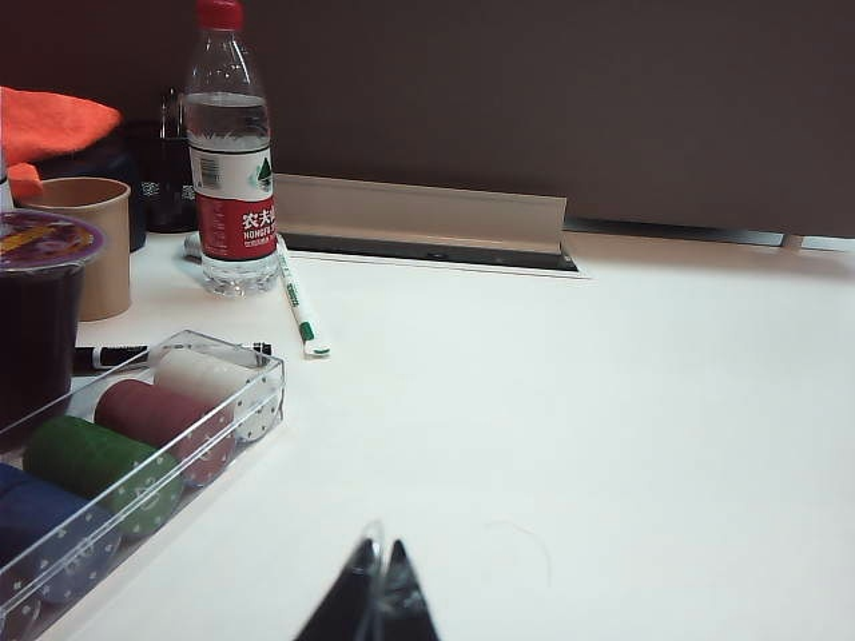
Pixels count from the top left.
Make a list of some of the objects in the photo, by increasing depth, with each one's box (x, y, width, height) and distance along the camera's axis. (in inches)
- clear plastic box: [0, 331, 285, 310]; 9.8 in
- green poker chip: [23, 417, 160, 121]; 10.9 in
- dark purple cup: [0, 210, 104, 241]; 11.4 in
- black marker: [72, 342, 199, 33]; 15.6 in
- white green marker: [277, 235, 53, 123]; 17.8 in
- plastic water bottle: [184, 0, 94, 296]; 17.9 in
- brown paper cup: [20, 178, 111, 142]; 18.4 in
- orange cloth: [0, 87, 120, 111]; 20.7 in

